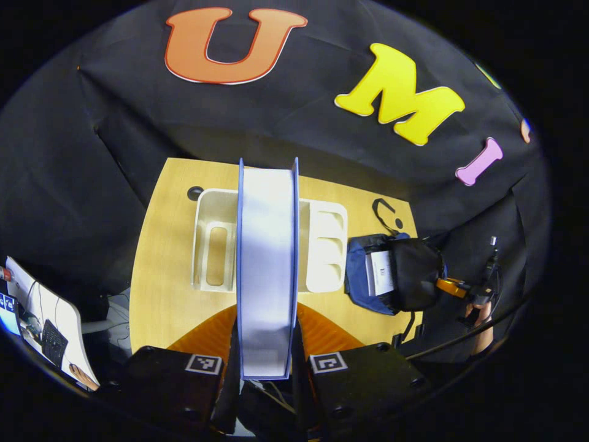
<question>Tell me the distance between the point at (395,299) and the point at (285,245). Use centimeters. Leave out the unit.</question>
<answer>64.8</answer>
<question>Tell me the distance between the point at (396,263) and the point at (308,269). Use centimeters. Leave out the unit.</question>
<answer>37.9</answer>
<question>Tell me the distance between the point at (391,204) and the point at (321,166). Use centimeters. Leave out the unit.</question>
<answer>43.2</answer>
